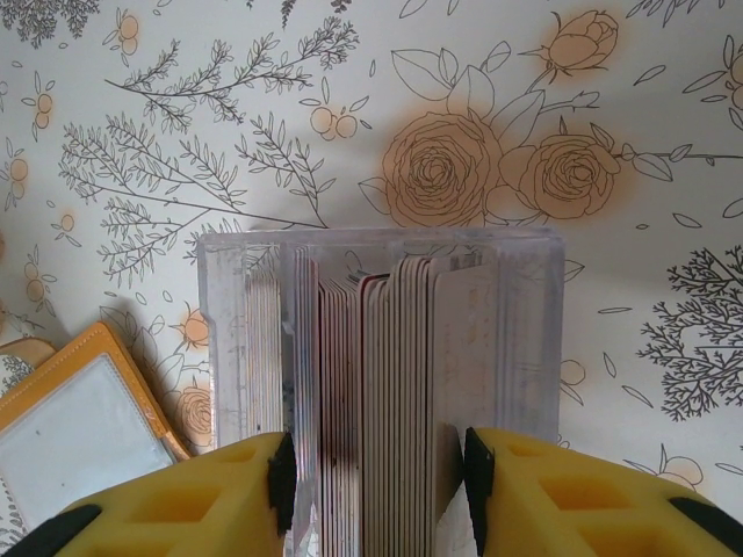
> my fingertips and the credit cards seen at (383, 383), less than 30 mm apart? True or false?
true
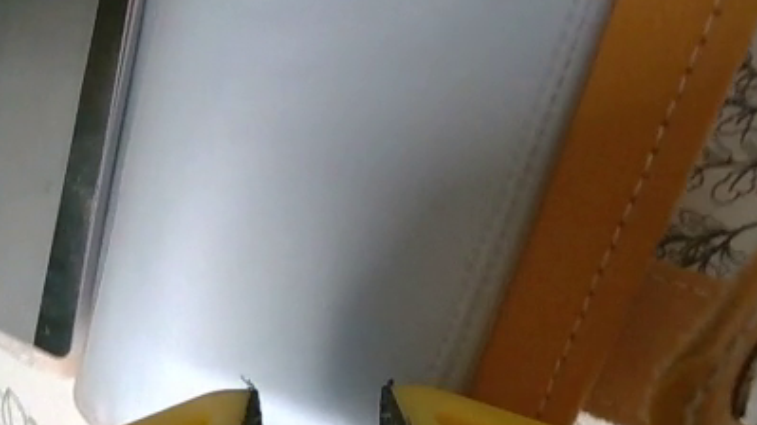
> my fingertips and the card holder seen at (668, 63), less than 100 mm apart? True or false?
true
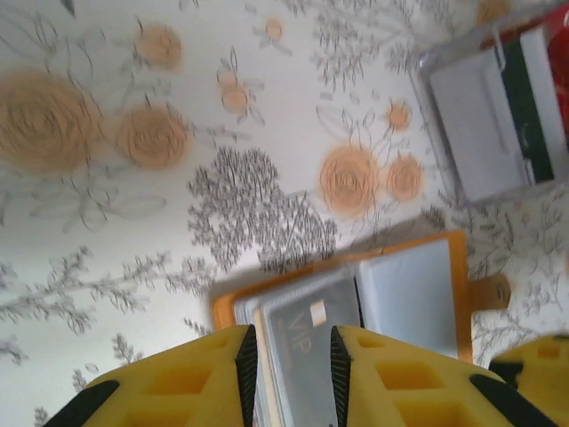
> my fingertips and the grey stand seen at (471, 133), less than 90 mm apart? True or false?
false
